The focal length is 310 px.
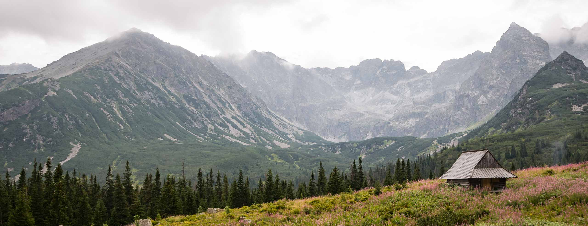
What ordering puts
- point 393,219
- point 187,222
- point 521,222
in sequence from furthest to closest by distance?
point 187,222
point 393,219
point 521,222

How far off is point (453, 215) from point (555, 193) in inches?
255

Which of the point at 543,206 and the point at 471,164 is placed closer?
the point at 543,206

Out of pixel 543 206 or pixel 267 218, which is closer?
pixel 543 206

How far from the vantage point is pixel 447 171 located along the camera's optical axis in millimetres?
30656

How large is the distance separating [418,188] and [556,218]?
13488 millimetres

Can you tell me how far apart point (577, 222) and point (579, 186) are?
5933mm

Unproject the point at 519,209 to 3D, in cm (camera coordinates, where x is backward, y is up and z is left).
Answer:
(-1761, -544, -1272)

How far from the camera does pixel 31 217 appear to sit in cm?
6644

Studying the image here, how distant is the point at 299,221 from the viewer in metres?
21.2

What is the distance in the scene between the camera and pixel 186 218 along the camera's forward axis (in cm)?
2864

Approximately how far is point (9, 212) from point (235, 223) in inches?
2759

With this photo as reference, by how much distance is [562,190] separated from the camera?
1825 centimetres

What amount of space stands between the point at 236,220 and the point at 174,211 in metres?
64.1

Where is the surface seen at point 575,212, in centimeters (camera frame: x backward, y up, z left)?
(-1461, -468, -1319)

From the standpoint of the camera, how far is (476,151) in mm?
29031

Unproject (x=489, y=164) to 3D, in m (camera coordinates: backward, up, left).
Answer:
(-26.45, -4.34, -16.56)

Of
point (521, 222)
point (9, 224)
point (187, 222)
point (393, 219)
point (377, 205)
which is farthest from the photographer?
point (9, 224)

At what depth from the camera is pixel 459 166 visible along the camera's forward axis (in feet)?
94.2

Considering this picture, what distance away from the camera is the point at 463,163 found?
28234 millimetres

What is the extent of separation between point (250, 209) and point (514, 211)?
21.1m

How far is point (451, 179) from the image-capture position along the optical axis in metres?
27.6

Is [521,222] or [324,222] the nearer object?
[521,222]
